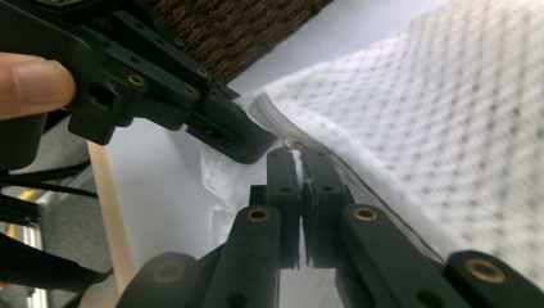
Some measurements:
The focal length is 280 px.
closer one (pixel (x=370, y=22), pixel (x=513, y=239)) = pixel (x=513, y=239)
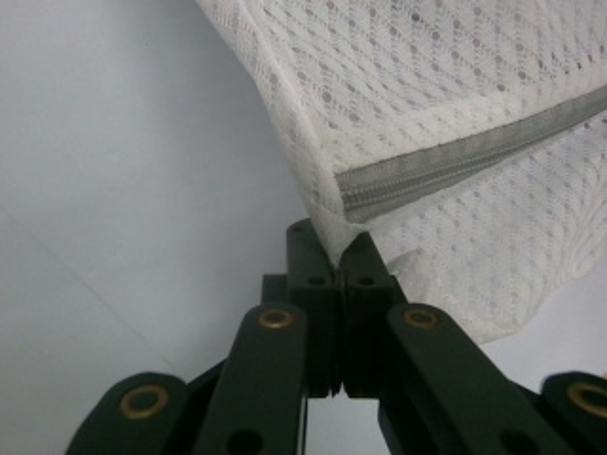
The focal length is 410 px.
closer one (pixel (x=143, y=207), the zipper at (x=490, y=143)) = pixel (x=143, y=207)
